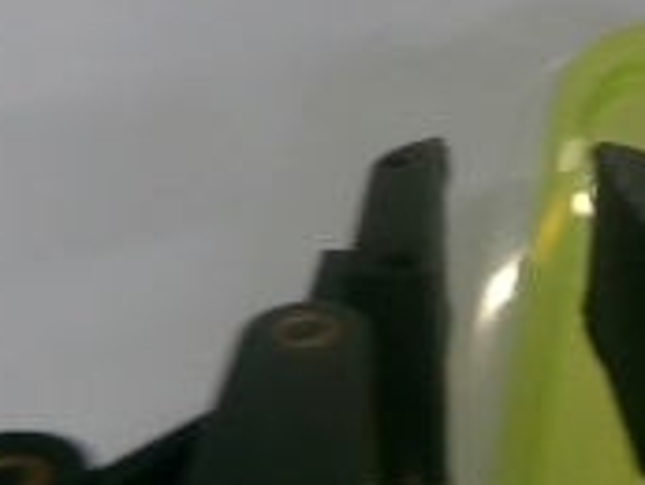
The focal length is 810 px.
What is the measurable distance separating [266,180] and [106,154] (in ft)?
0.106

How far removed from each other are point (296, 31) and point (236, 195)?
0.040 metres

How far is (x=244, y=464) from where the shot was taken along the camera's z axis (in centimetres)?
6.3

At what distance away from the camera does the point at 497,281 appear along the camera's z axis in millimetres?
169

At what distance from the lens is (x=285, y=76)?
7.06 inches

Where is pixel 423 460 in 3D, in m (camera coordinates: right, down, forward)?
(0.011, 0.022, 0.083)

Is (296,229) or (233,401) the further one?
(296,229)

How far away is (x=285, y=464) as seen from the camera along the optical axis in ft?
0.207

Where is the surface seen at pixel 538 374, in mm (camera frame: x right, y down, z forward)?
(45, 28, 163)

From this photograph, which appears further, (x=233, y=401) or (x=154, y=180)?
(x=154, y=180)

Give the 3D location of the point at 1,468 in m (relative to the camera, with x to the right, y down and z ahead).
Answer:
(-0.025, 0.018, 0.068)

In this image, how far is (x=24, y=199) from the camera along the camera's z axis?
171 mm

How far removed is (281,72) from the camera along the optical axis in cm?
18.0

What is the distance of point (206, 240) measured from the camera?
170 millimetres

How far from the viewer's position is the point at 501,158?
0.177 m

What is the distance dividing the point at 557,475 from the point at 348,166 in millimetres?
78

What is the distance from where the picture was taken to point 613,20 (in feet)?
0.614

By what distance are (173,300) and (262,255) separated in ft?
0.063

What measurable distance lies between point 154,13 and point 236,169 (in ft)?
0.131

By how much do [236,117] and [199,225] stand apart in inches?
0.97

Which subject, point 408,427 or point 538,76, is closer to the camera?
point 408,427
